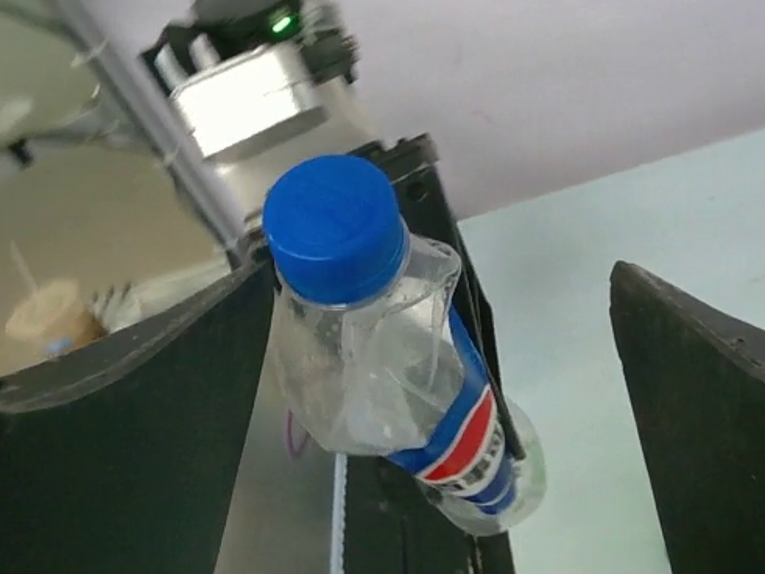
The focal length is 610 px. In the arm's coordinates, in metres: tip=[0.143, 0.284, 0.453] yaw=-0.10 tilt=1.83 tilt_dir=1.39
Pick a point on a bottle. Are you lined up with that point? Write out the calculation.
Bottle: pixel (380, 373)
Where the gripper would land if lowered vertically: (439, 275)
Error right in the image ~ -0.022 m
Error up in the image ~ -0.008 m
Image right, in the arm's axes = (cos(yaw), sin(yaw)) = (cos(-0.10), sin(-0.10)) = (0.995, -0.100)
Image up, in the arm's axes = (-sin(yaw), cos(yaw)) = (0.100, 0.995)
Move = error right * image right + error up * image up = -0.022 * (0.995, -0.100) + (-0.008) * (0.100, 0.995) = (-0.023, -0.006) m
New position = tip + move = (0.143, 0.284) + (-0.023, -0.006) = (0.120, 0.278) m
Length of the move = sqrt((-0.023)**2 + (-0.006)**2) = 0.024 m
Lined up (within 0.02 m)? 0.024 >= 0.02, so no
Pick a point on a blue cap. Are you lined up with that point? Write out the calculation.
Blue cap: pixel (335, 233)
Where the gripper would land if lowered vertically: (439, 275)
Error right in the image ~ -0.014 m
Error up in the image ~ -0.010 m, after correcting for the viewing angle (in raw pixels, the point is above the landing spot)
Image right, in the arm's axes = (cos(yaw), sin(yaw)) = (cos(-0.10), sin(-0.10)) = (0.995, -0.100)
Image up, in the arm's axes = (-sin(yaw), cos(yaw)) = (0.100, 0.995)
Move = error right * image right + error up * image up = -0.014 * (0.995, -0.100) + (-0.010) * (0.100, 0.995) = (-0.015, -0.009) m
New position = tip + move = (0.143, 0.284) + (-0.015, -0.009) = (0.128, 0.275) m
Length of the move = sqrt((-0.015)**2 + (-0.009)**2) = 0.017 m
Lined up (within 0.02 m)? 0.017 < 0.02, so yes
